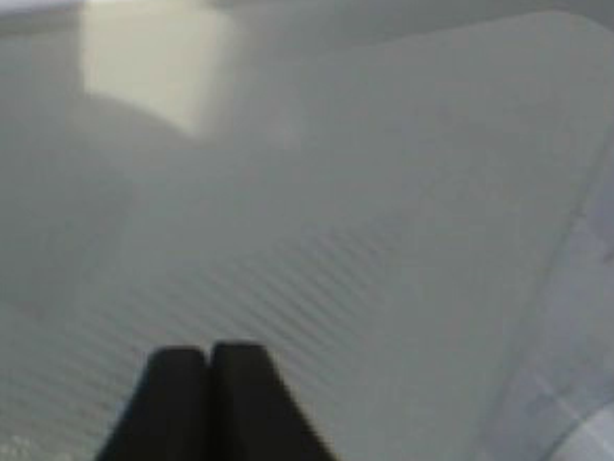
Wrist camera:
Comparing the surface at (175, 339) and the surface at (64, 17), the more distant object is the surface at (175, 339).
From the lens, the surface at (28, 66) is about 3.9 inches away.
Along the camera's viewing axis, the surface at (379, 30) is 4.9 inches out.
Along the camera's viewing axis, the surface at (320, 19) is 4.7 inches out.
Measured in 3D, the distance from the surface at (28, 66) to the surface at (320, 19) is 1.4 inches.
